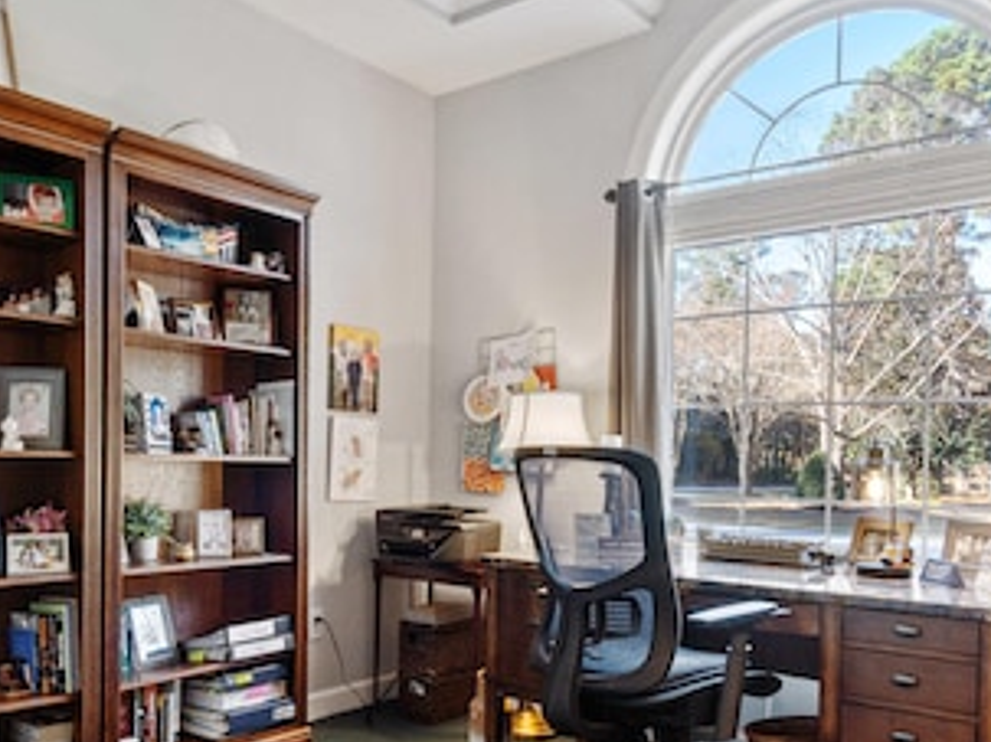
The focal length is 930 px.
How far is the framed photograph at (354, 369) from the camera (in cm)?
392.9
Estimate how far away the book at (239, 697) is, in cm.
318.8
